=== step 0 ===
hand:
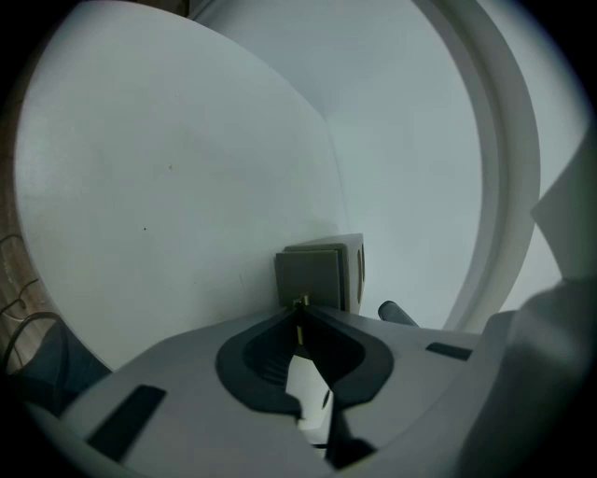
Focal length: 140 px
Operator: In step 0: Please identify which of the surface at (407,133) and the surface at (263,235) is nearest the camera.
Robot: surface at (263,235)
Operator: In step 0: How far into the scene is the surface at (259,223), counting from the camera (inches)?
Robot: 5.2
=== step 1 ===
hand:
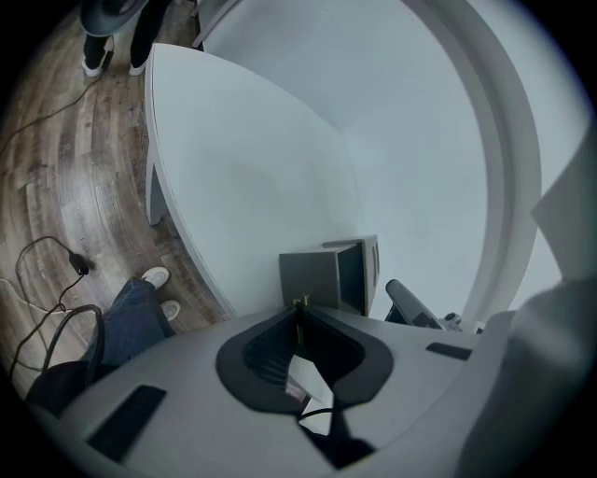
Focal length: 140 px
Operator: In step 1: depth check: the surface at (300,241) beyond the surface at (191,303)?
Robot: No.
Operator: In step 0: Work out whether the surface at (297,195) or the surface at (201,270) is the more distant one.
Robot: surface at (297,195)
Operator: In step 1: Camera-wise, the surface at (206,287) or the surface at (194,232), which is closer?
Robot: surface at (194,232)
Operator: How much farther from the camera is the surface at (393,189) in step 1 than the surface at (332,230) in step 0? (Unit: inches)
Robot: 4.6
